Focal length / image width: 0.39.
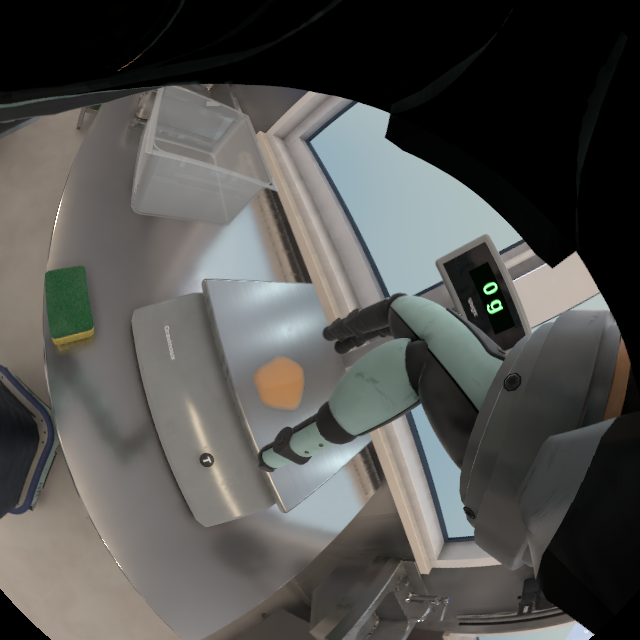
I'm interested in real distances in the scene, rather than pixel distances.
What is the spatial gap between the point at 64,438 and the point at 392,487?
0.64m

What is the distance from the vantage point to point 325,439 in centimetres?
9.0

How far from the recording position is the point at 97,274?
267 millimetres

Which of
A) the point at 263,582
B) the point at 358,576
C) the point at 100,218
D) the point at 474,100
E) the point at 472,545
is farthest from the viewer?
the point at 358,576

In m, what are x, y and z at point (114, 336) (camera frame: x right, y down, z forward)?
(-0.283, 0.023, 0.266)

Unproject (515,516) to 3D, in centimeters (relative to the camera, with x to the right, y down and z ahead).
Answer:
(3.1, 3.1, 2.3)

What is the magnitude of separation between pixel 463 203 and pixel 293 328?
46.2cm

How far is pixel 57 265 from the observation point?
0.21 m

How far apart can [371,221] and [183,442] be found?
2.017 feet

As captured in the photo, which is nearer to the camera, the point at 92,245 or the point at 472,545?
the point at 92,245

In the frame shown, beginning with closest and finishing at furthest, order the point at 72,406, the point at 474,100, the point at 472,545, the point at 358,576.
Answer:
the point at 474,100, the point at 72,406, the point at 472,545, the point at 358,576

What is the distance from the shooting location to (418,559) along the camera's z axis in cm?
44.0

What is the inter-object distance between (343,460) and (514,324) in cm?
32.6

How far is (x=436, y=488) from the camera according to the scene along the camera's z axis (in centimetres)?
52.8

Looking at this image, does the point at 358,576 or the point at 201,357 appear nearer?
the point at 201,357

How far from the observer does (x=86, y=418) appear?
0.647 feet

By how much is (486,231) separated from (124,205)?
0.73 meters

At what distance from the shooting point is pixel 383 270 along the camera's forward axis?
1.969 ft

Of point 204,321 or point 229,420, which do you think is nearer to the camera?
point 229,420

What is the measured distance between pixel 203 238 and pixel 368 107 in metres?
0.62

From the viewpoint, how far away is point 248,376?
0.970 feet

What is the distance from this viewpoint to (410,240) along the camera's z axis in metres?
0.55

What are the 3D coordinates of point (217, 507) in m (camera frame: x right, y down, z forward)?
(-0.125, 0.229, 0.230)
